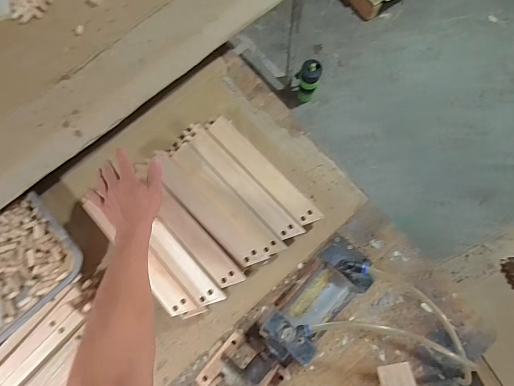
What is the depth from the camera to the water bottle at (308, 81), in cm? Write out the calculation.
Edges: (317, 60), (298, 99)
True size across the line of sight ≈ 18.2 cm
Size in pixels = √((317 − 298)² + (99 − 60)²) = 43 px
Focal length ≈ 320 px
Depth = focal length × true size ÷ size in pixels = 320 × 18.2 ÷ 43 = 135.4 cm
